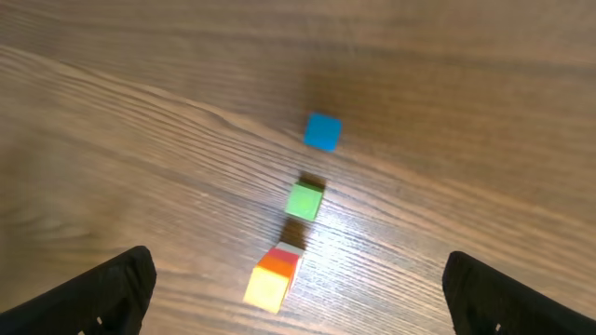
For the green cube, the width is 1.0 inches.
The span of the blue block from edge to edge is 1.1 inches.
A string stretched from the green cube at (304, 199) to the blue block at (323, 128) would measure 2.4 inches.
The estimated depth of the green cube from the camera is 10.0 inches.
